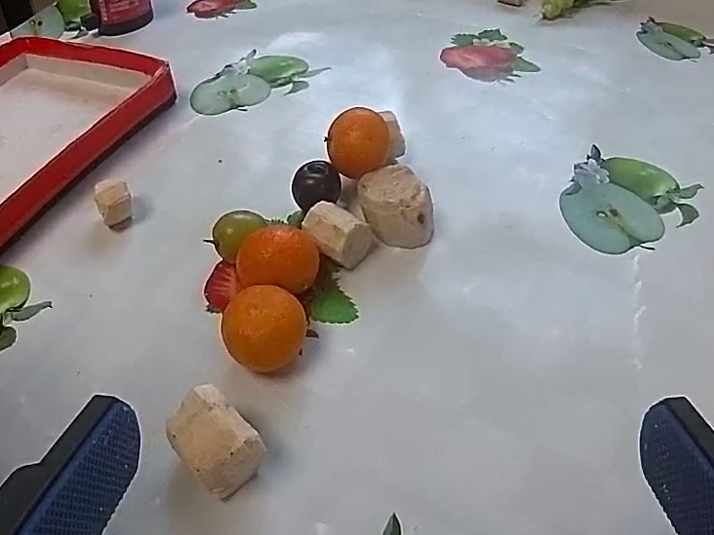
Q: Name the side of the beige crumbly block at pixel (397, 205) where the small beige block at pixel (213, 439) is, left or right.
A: left
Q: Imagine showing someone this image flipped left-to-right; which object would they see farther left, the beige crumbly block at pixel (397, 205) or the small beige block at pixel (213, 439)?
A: the beige crumbly block
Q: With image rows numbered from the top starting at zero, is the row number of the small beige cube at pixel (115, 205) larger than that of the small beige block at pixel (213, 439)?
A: no
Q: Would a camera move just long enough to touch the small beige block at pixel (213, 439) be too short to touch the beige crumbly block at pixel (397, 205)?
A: yes
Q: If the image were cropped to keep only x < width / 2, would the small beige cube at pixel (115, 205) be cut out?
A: no
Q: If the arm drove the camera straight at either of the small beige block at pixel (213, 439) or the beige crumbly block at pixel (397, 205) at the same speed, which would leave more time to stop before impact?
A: the beige crumbly block
